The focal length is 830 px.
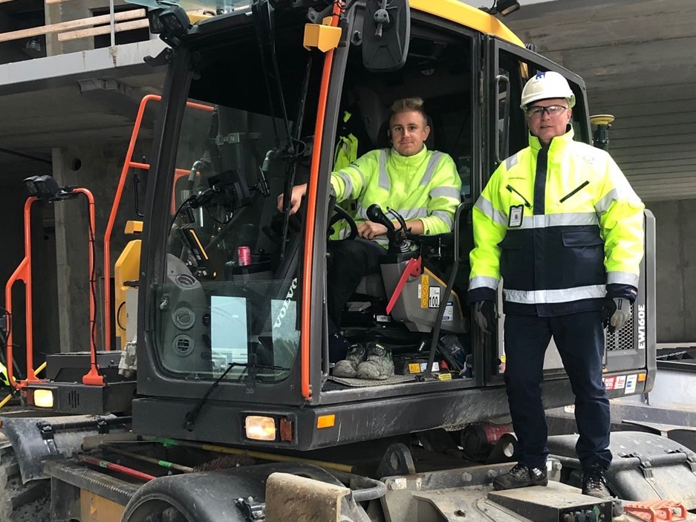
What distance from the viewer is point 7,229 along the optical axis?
70.7ft

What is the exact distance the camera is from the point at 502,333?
3.71 m

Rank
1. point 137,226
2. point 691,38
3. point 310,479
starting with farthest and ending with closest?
point 691,38
point 137,226
point 310,479

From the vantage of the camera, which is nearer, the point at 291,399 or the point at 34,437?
the point at 291,399

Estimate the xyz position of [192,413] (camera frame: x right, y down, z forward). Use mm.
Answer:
(-624, 612, 3307)

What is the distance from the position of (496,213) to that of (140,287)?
5.19 feet

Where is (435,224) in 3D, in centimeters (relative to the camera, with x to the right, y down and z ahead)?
(40, -17, 378)

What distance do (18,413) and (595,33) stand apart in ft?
29.8

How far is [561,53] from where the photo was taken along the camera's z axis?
40.4 ft

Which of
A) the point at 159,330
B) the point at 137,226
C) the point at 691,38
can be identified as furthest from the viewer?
the point at 691,38

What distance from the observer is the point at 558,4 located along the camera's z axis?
10.1m

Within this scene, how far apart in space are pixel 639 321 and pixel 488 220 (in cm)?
110

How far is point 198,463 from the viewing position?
13.9 ft

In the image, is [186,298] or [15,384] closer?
[186,298]

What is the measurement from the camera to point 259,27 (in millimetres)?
3213

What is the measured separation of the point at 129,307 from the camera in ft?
14.4

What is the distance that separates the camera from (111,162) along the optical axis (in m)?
16.5

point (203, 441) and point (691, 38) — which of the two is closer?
point (203, 441)

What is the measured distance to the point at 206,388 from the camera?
130 inches

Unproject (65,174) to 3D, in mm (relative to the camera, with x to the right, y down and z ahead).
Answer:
(-5741, -1768, 16713)

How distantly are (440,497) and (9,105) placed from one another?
12.7 metres

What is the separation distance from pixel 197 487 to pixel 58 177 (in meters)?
14.7

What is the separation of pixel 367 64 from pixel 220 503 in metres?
1.70
